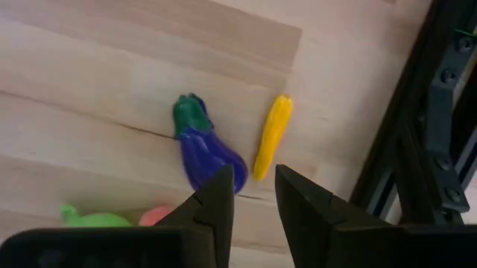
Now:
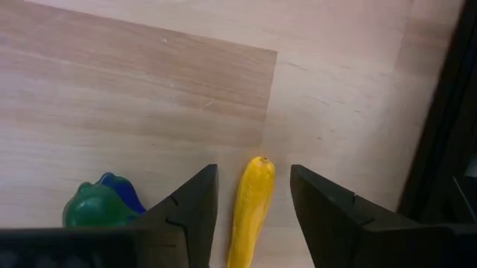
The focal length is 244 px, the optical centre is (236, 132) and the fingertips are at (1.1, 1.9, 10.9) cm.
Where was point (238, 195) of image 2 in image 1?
[268, 118]
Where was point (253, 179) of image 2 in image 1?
[278, 107]
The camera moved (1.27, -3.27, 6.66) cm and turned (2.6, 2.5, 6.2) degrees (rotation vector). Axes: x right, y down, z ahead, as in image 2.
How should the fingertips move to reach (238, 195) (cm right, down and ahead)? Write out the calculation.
In image 1: (268, 118)
Lens distortion: small
Corrected for the turn = (268, 118) rotated by (-2.6, -2.5, -6.2) degrees = (256, 126)
Shift in y = 126 - 195 = -69 px
Pixels from centre = 126 - 132 = -6 px
Depth = (focal length * move down - pixels from centre * move ahead) / shift = (244 * (-3.27) - (-6) * 6.66) / (-69) = (-797.88 - (-39.96)) / (-69) = -757.92 / (-69) = 11.0 cm
Right of the camera = (x - centre x) * depth / focal length = (238 - 236) * 11.0 / 244 = 0.1 cm
Down from the camera = (y - centre y) * depth / focal length = (195 - 132) * 11.0 / 244 = 2.8 cm
Offset = (right, down, depth) - fingertips = (0.1, 2.8, 11.0) - (1.1, 1.9, 10.9) = (-1.0, 0.9, 0.1) cm
Would closing now pinch that exact spot? yes
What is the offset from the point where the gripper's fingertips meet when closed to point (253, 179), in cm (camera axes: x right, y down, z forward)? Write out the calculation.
In image 1: (278, 107)
Lens distortion: small
Corrected for the turn = (278, 107) rotated by (-2.6, -2.5, -6.2) degrees = (265, 114)
Shift in y = 114 - 179 = -65 px
Pixels from centre = 114 - 132 = -18 px
Depth = (focal length * move down - pixels from centre * move ahead) / shift = (244 * (-3.27) - (-18) * 6.66) / (-65) = (-797.88 - (-119.88)) / (-65) = -678 / (-65) = 10.4 cm
Right of the camera = (x - centre x) * depth / focal length = (253 - 236) * 10.4 / 244 = 0.7 cm
Down from the camera = (y - centre y) * depth / focal length = (179 - 132) * 10.4 / 244 = 2.0 cm
Offset = (right, down, depth) - fingertips = (0.7, 2.0, 10.4) - (1.1, 1.9, 10.9) = (-0.4, 0.1, -0.5) cm
Would closing now pinch that exact spot? yes
